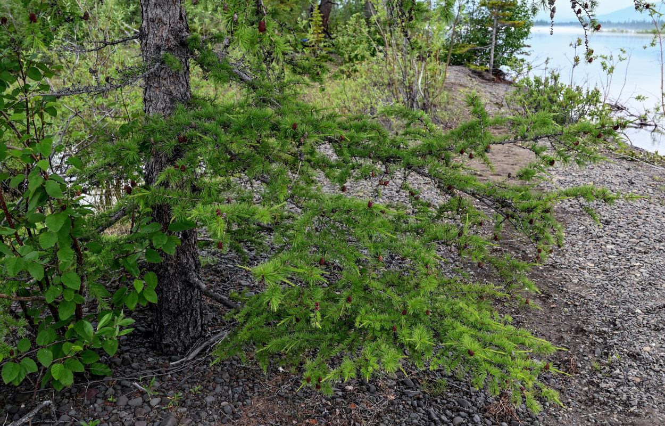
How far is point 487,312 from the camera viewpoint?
2.40m

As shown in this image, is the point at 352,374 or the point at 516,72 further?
the point at 516,72

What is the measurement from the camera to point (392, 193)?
20.5ft

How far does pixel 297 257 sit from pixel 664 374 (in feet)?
11.4

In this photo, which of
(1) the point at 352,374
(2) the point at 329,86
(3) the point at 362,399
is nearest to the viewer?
(1) the point at 352,374

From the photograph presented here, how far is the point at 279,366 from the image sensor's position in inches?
124

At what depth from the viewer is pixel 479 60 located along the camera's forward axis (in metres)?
15.8

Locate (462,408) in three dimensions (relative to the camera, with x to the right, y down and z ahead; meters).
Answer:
(0.89, 1.35, 3.14)

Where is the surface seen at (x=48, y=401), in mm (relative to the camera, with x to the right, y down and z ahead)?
(-1480, 979, 2373)

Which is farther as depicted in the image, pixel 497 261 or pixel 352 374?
pixel 497 261

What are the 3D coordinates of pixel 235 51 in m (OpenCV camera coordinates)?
(-1.23, -2.05, 5.79)

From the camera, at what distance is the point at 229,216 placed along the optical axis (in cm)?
179

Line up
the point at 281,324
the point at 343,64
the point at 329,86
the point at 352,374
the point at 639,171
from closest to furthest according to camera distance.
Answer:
the point at 352,374 → the point at 281,324 → the point at 639,171 → the point at 329,86 → the point at 343,64

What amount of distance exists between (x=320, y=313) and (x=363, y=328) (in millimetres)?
350

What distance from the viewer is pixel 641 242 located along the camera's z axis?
5.58m

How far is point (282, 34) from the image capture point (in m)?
2.78

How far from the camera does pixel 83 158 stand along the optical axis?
3506 millimetres

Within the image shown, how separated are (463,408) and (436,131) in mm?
1894

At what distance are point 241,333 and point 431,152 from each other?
1.44 meters

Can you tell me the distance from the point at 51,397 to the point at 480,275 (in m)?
3.98

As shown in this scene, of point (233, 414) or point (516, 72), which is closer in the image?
point (233, 414)

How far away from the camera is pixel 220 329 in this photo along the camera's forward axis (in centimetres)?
331

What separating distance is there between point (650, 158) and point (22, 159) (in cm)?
976
